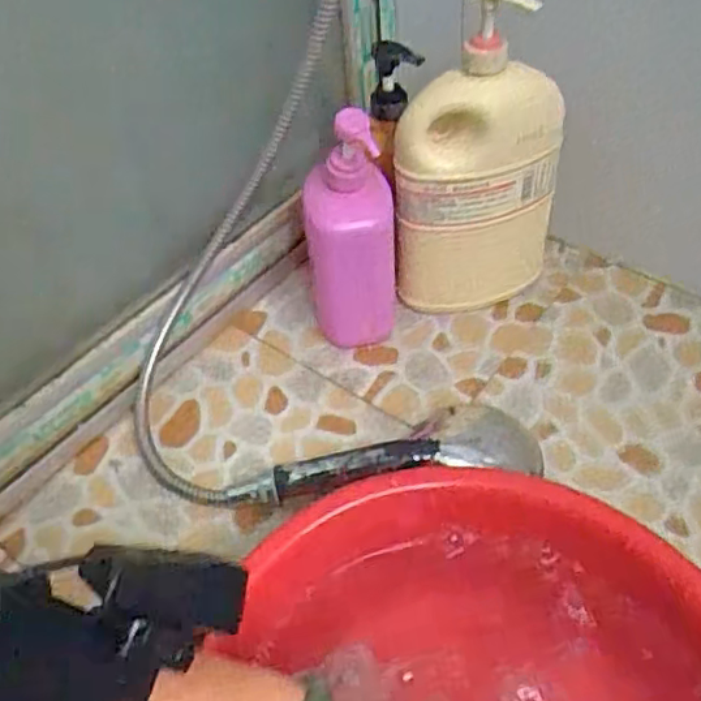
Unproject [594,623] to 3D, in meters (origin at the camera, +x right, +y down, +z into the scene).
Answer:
(0.158, 0.176, 0.503)

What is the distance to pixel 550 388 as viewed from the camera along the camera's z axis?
741 millimetres

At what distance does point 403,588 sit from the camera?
546 mm

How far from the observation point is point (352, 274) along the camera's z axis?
73.2 centimetres

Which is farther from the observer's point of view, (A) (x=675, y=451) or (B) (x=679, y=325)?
(B) (x=679, y=325)

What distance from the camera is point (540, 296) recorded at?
83.2 centimetres

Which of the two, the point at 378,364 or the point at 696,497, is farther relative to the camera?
the point at 378,364

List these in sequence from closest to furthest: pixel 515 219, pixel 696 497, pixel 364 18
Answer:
pixel 696 497
pixel 515 219
pixel 364 18

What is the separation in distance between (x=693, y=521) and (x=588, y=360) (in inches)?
7.40

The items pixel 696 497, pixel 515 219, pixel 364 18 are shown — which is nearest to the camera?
pixel 696 497

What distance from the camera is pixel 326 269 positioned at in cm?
72.8

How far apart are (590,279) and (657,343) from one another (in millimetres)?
107

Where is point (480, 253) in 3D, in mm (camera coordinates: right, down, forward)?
(132, -99, 773)

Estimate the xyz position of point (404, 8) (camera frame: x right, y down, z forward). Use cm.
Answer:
(7.2, -45.5, 99.2)

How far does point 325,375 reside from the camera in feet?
2.535

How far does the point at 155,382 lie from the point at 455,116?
39.4 centimetres

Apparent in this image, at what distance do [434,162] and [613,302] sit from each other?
0.268 m

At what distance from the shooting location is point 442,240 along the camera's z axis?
2.476ft

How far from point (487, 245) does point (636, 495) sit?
0.897 ft

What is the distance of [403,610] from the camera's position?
54.3 centimetres

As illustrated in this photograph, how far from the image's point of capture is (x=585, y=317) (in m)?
0.808

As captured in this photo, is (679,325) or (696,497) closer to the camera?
(696,497)

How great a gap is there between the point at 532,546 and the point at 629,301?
38.6 cm
